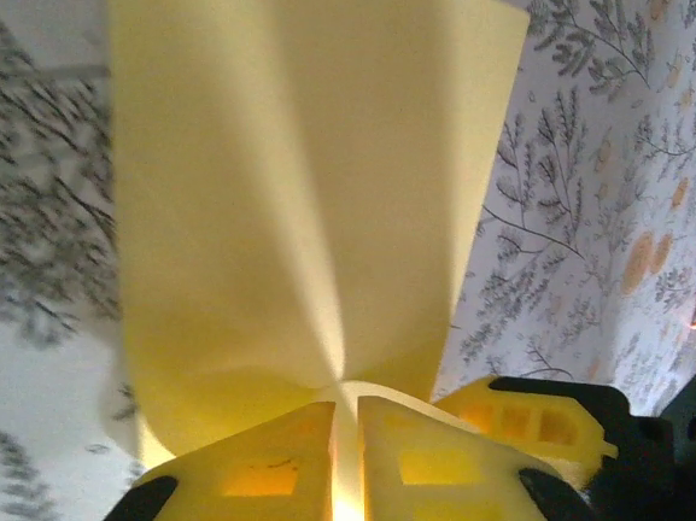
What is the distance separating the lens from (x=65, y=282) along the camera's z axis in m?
0.077

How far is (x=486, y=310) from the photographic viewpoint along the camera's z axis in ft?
0.570

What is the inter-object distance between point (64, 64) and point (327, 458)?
7.0cm

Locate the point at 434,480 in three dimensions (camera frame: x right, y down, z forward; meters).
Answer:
(0.014, 0.034, 0.074)

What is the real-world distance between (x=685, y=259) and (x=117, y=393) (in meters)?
0.387

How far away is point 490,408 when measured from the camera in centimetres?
14.6

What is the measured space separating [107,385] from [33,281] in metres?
0.025

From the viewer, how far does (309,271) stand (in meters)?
0.111

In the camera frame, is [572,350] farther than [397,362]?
Yes

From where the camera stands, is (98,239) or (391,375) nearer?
(98,239)

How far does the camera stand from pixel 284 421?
0.265 feet

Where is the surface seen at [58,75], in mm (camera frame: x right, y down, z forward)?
(-43, -27, 68)

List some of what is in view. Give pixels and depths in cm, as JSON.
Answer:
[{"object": "paper", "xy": [311, 176], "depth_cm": 10.3}]

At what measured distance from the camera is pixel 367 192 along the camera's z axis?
11.6 cm

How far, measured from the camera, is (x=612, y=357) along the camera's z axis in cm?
29.9

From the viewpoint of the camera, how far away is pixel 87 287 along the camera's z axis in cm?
8.0

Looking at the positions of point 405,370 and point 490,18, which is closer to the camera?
point 490,18

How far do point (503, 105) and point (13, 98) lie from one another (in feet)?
0.408
